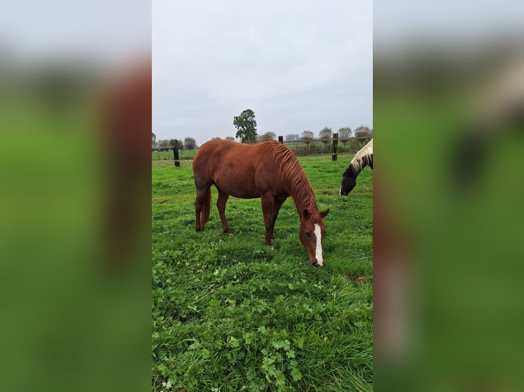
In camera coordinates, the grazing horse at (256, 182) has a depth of 15.0ft.
